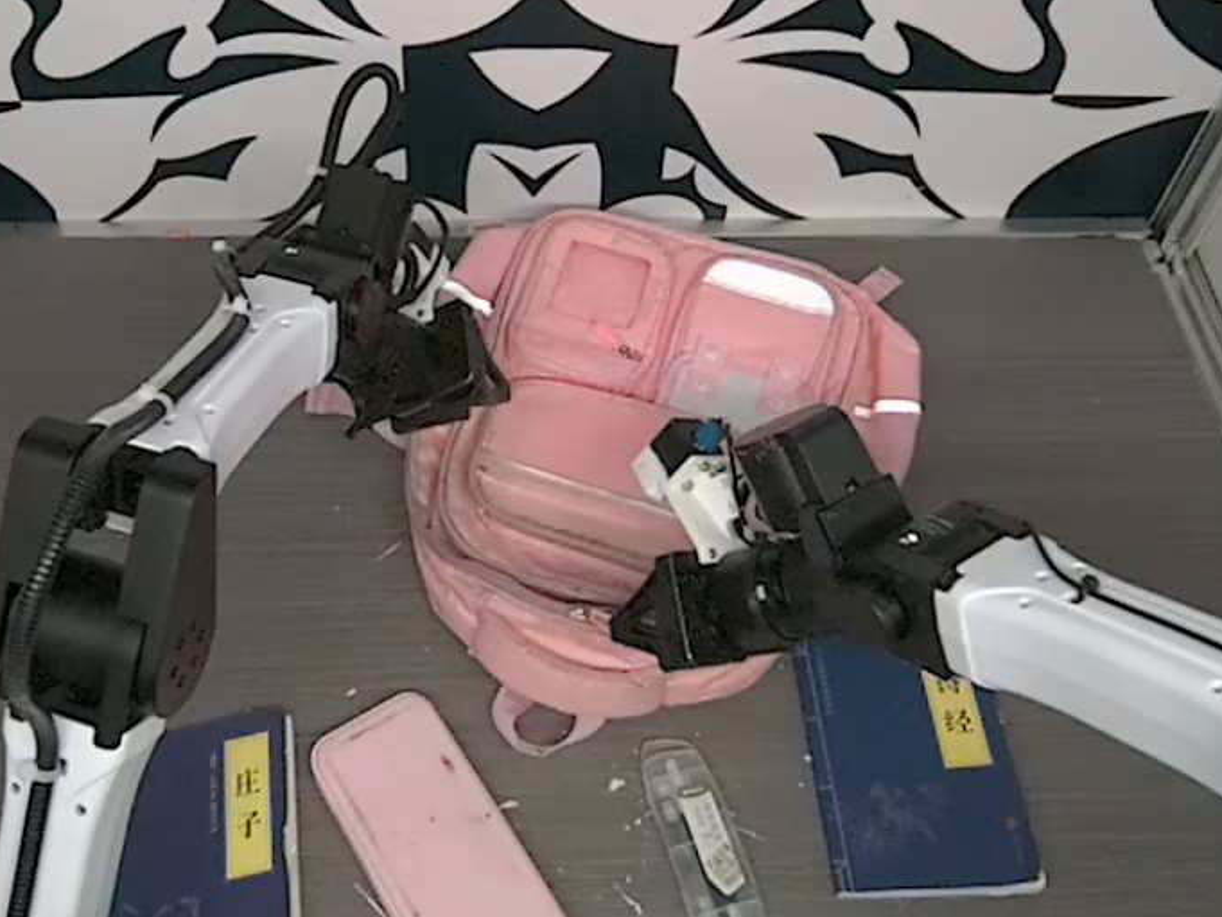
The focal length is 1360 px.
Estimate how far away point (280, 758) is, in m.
0.894
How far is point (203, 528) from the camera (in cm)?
62.9
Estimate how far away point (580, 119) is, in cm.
119.5
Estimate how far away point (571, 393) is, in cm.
106.5
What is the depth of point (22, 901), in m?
0.634
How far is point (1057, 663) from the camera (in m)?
0.588
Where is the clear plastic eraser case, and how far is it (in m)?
(711, 858), 0.865 m
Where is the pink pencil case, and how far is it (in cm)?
(395, 777), 89.3 cm
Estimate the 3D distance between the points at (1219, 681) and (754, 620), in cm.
27.9
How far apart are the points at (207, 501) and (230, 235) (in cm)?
66.3
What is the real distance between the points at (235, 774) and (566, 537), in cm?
27.5
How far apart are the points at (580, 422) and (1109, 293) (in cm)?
56.3
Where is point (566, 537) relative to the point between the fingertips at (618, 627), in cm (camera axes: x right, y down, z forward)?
-2.8, -4.8, 8.4
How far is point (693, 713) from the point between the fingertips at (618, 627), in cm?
10.1
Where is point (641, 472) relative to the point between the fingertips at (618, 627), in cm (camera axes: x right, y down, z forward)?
1.1, -10.2, -3.0
